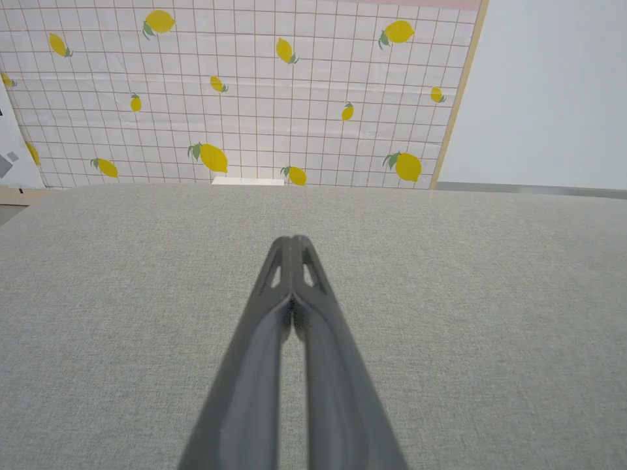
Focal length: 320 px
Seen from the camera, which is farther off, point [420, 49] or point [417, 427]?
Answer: Between point [420, 49] and point [417, 427], the more distant from the lens is point [420, 49].
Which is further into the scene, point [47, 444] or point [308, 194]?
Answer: Of point [47, 444] and point [308, 194], the one with the larger depth is point [308, 194].
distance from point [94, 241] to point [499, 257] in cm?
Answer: Straight-line distance, point [94, 241] to point [499, 257]: 43.1cm.
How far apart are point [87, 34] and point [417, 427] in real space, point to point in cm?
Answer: From point [87, 34] to point [417, 427] it is 103.8cm.
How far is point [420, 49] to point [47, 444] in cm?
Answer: As the crow flies, point [420, 49] to point [47, 444] is 97.6cm.
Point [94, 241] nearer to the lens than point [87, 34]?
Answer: Yes.
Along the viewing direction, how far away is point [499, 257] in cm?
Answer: Measured from the camera, point [499, 257] is 34.6cm away.
